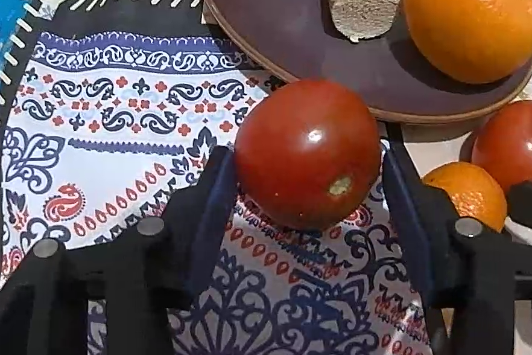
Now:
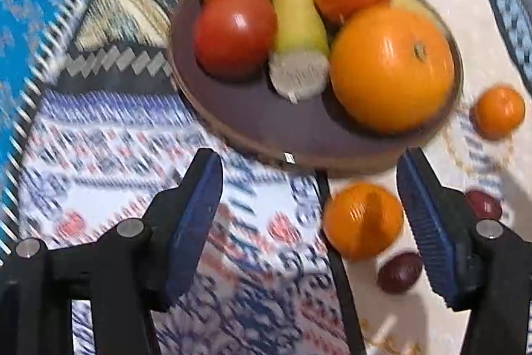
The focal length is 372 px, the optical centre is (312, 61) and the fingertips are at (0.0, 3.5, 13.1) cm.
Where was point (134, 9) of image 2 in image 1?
out of view
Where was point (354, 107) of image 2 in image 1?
[435, 50]
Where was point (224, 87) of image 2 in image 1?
[272, 20]
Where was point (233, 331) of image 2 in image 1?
[291, 344]
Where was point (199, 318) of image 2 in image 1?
[243, 327]
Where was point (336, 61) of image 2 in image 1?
out of view
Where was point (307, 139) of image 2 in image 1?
[375, 87]
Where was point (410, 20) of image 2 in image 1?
out of view
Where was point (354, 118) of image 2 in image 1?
[433, 63]
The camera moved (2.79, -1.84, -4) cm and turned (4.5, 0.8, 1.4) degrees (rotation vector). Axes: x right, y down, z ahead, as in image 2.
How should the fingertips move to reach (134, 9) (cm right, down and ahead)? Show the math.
In image 1: out of view, so can't triangulate
Estimated depth ≈ 22.9 cm
Right of the camera ≈ -12.0 cm
Down from the camera ≈ -3.4 cm
From the fingertips = (right, down, depth) − fingertips = (-12.0, -3.4, 22.9) − (0.0, 3.5, 13.1) = (-12.0, -6.9, 9.8) cm
Would closing now pinch that exact spot? no
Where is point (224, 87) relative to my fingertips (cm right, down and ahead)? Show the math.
In image 1: (272, 20)
Lens distortion: small
Without the rotation = (272, 20) rotated by (-4.5, -0.8, -1.4) degrees = (266, 50)
Parallax in x = 266 − 224 = 42 px
Pixels from centre = 266 − 312 = -46 px
Depth = (focal length × move right − pixels from centre × move ahead) ÷ parallax = (372 × 2.79 − (-46) × (-4)) ÷ 42 = (1037.88 − 184) ÷ 42 = 853.88 ÷ 42 = 20.3 cm
Right of the camera = (x − centre x) × depth ÷ focal length = (224 − 312) × 20.3 ÷ 372 = -4.8 cm
Down from the camera = (y − centre y) × depth ÷ focal length = (87 − 61) × 20.3 ÷ 372 = 1.4 cm
From the fingertips = (right, down, depth) − fingertips = (-4.8, 1.4, 20.3) − (0.0, 3.5, 13.1) = (-4.8, -2.1, 7.2) cm
Would closing now pinch that exact spot? no
